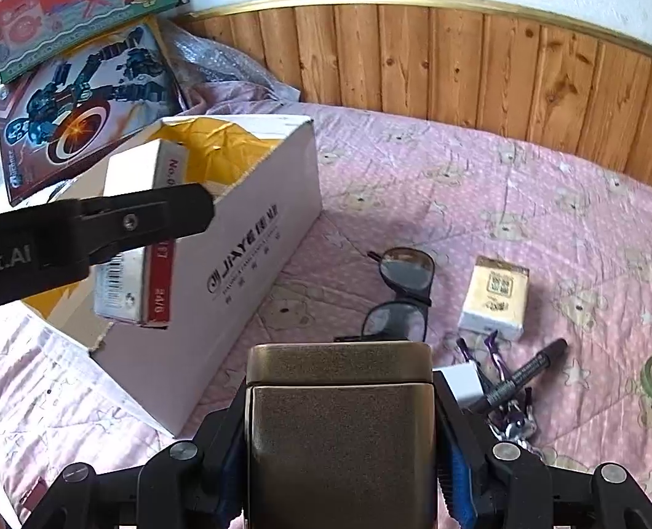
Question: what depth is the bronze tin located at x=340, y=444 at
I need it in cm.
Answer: 7.7 cm.

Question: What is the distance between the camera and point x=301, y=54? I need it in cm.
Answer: 67.7 cm.

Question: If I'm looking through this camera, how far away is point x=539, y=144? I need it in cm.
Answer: 53.8 cm.

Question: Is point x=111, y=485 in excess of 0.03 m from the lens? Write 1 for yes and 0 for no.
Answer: 1

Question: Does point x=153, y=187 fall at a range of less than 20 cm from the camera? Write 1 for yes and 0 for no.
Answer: 1

